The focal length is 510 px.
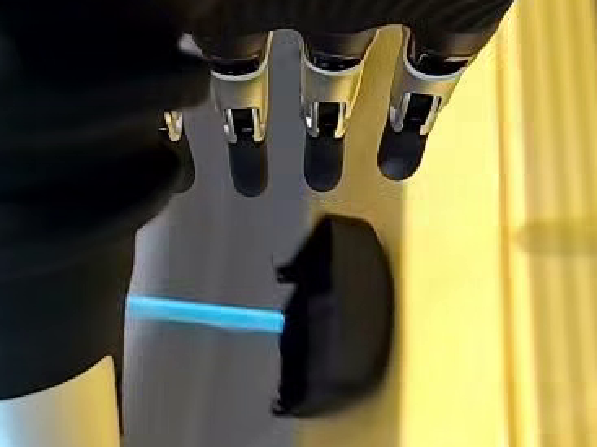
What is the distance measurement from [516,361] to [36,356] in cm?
16.5

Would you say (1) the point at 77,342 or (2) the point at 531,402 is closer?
(1) the point at 77,342

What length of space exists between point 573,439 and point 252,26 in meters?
0.162

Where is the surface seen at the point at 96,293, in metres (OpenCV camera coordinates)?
(-0.025, 0.009, 0.064)

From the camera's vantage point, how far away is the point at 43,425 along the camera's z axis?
0.219 feet

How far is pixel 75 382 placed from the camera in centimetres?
6.7

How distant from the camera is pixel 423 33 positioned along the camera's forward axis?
0.114 metres

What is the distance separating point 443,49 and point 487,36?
12mm

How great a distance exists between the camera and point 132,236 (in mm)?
66

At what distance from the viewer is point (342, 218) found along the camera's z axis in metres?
0.335

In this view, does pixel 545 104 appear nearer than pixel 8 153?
No

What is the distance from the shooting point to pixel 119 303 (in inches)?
2.71

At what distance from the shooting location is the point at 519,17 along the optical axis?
0.722 feet

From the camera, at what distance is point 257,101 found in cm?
16.1

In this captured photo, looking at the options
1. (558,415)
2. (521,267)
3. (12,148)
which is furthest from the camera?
(521,267)

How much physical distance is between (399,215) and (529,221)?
13.5cm

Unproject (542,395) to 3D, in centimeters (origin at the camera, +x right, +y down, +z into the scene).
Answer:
(8.3, 5.9, 16.9)

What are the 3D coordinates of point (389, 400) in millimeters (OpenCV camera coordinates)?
(54, 105, 294)

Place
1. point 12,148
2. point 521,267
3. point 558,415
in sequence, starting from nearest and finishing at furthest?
point 12,148
point 558,415
point 521,267

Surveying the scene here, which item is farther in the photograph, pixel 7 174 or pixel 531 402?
pixel 531 402

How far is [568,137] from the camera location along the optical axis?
204 mm
